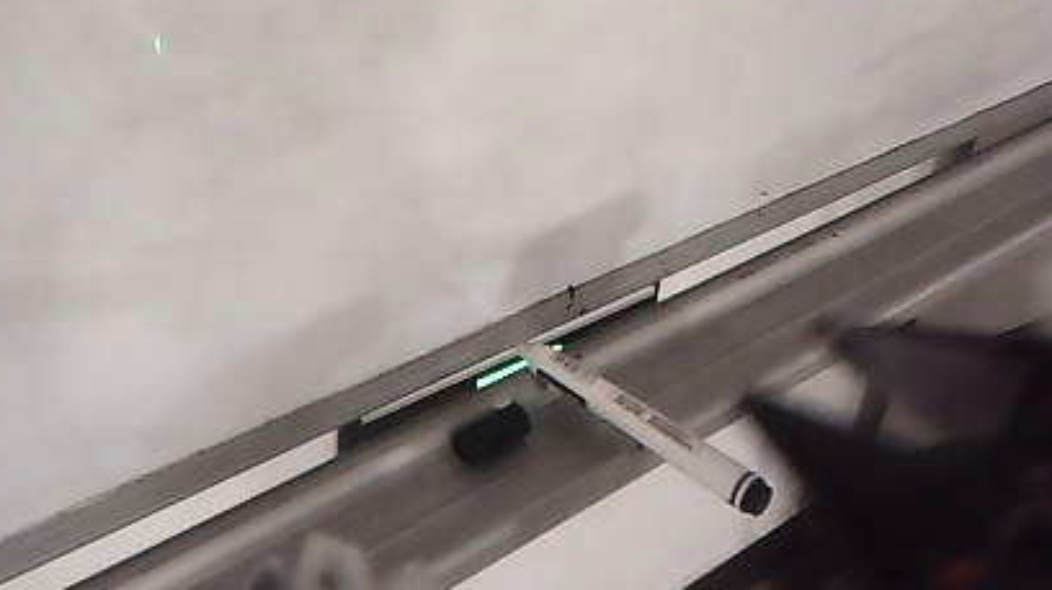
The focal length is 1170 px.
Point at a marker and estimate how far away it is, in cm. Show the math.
Location: (604, 400)
Endpoints: (525, 345), (766, 504)
Size in the image = √((766 - 525)² + (504 - 345)²) = 289 px
Real size ≈ 11.9 cm
Distance = focal length · real size / size in the image = 1170 · 11.9 / 289 = 48.2 cm
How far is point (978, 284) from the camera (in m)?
0.62
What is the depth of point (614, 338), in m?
0.55
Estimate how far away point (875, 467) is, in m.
0.35
